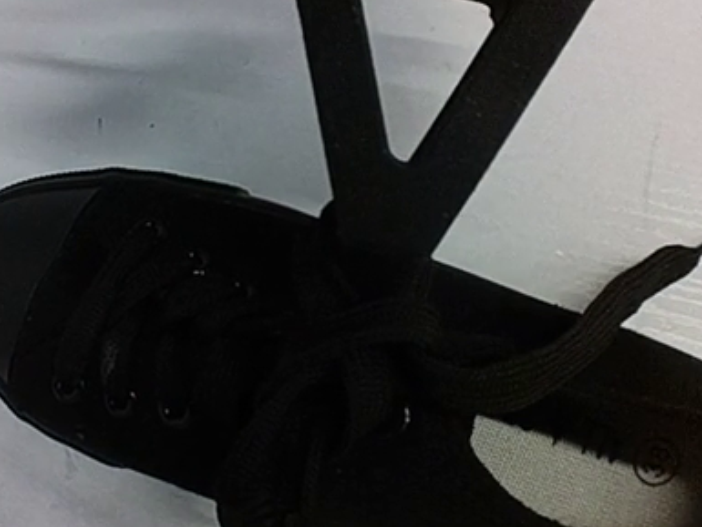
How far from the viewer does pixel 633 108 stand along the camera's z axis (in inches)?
7.97

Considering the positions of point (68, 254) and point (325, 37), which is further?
point (68, 254)

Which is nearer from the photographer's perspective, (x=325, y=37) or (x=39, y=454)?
(x=325, y=37)

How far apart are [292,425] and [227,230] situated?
0.220 ft

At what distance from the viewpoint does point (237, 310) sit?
0.464 feet

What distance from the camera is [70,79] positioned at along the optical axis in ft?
0.788

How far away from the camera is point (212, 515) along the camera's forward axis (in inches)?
6.77

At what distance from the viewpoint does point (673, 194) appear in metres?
0.190

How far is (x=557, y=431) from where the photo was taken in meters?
0.153

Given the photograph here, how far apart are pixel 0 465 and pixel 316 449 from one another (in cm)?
13.6

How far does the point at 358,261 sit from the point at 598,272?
0.105 metres

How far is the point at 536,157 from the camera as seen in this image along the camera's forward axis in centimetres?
20.0

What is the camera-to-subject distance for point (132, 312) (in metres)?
0.146

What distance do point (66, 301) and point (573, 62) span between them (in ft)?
0.617

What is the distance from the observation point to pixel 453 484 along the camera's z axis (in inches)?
4.42

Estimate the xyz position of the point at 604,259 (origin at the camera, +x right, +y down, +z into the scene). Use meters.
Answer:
(0.080, 0.000, 0.185)

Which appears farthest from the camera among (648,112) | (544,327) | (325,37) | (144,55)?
(144,55)

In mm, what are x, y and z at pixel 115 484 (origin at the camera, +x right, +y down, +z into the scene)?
(-72, 71, 178)

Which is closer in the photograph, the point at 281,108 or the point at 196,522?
the point at 196,522

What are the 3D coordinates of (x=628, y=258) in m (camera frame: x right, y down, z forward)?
(0.088, -0.001, 0.184)

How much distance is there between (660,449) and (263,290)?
11.2cm

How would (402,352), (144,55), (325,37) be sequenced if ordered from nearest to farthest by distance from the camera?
1. (325,37)
2. (402,352)
3. (144,55)

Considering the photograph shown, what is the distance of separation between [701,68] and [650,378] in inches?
5.40
